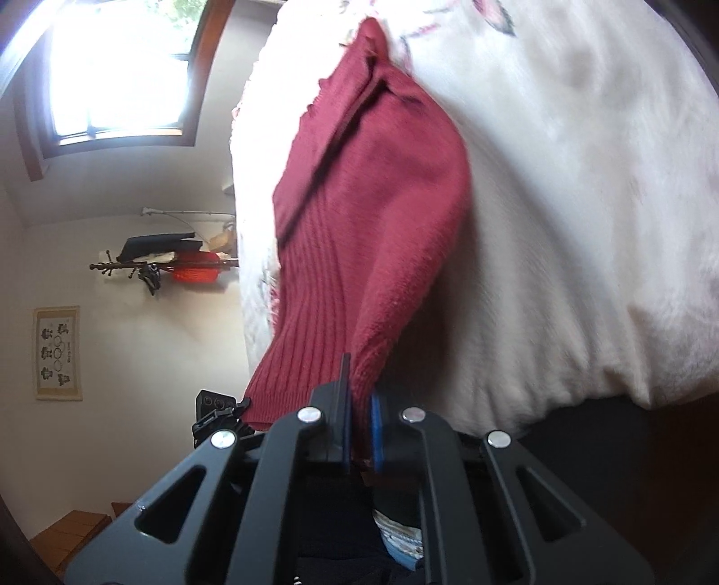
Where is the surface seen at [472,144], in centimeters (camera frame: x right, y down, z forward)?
(7.4, -10.1, 15.4)

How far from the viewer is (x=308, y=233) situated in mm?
408

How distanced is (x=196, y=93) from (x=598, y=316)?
2.373 m

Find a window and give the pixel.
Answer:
[121, 67]

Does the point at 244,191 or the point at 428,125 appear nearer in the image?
the point at 428,125

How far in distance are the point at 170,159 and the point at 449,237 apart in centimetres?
263.5

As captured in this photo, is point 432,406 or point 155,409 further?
point 155,409

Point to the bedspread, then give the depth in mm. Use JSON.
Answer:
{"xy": [584, 224], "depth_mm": 106}

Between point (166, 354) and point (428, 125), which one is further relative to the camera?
point (166, 354)

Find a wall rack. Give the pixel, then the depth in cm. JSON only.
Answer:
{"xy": [166, 265], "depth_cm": 190.2}

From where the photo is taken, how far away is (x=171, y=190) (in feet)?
6.779

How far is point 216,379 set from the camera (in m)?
2.199

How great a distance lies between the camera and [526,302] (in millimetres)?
136

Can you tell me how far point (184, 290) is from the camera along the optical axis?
2227mm

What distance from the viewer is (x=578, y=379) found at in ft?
0.398

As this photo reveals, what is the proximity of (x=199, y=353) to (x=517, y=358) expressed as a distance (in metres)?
2.619

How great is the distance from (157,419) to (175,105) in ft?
8.724

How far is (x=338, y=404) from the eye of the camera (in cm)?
8.9

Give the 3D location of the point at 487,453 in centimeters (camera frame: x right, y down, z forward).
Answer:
(3.5, 4.4, 6.3)

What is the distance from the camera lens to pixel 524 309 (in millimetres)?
137
